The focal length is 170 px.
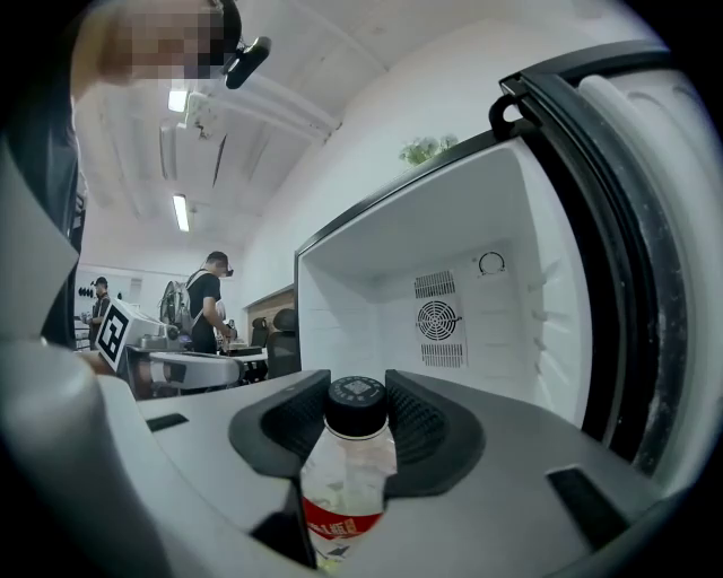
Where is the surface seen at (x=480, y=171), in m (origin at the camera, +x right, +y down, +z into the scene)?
(0.114, -0.109, 0.124)

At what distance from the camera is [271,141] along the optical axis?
5.152 ft

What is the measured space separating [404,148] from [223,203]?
3420mm

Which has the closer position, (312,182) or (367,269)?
(367,269)

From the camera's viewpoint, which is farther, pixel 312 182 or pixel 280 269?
pixel 280 269

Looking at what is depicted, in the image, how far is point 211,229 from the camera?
9.291ft

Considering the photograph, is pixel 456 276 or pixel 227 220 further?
pixel 227 220

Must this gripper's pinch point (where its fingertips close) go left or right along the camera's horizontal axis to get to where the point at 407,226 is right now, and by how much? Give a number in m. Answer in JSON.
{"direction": "right", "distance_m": 0.072}

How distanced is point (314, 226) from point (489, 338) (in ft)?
4.425

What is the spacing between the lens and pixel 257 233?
285.1cm

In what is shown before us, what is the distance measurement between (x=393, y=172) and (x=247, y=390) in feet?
3.268

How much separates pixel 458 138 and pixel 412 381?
0.532 metres

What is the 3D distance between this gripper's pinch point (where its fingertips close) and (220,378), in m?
0.142

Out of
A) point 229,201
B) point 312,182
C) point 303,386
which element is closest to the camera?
point 303,386

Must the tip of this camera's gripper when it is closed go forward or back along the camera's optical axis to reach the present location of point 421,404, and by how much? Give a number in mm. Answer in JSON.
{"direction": "back", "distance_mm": 44}

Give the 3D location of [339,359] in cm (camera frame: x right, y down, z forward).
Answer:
(-4.7, 16.3, 35.5)

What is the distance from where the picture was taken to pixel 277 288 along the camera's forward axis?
1.815m

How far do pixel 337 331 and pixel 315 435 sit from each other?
29.3 cm

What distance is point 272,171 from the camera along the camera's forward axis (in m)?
1.989

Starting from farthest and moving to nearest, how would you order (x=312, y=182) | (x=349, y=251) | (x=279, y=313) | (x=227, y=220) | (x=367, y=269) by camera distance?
(x=227, y=220) > (x=312, y=182) > (x=279, y=313) > (x=367, y=269) > (x=349, y=251)

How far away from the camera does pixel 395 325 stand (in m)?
0.410

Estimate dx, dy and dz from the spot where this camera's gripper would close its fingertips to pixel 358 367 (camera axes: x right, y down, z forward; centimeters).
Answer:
(0.2, 14.5, 28.0)

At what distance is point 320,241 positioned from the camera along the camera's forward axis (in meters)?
0.289

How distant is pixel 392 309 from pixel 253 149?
2.642 metres

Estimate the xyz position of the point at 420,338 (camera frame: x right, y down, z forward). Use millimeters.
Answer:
(134, 118, 361)

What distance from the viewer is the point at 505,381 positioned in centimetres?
22.7

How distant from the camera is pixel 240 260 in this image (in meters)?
3.319
